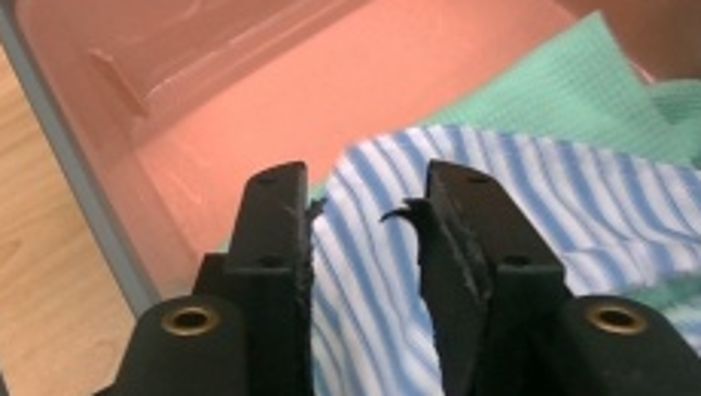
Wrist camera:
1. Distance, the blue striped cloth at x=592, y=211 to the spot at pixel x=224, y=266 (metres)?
0.143 m
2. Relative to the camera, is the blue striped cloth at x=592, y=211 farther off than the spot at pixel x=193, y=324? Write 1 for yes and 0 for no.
1
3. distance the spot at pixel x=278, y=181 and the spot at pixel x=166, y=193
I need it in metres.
0.156 m
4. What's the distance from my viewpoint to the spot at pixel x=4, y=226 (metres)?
0.258 m
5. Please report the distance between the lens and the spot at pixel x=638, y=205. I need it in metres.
0.198 m
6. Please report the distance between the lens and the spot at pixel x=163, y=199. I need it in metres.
0.249 m
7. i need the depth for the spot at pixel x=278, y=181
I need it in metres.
0.107 m
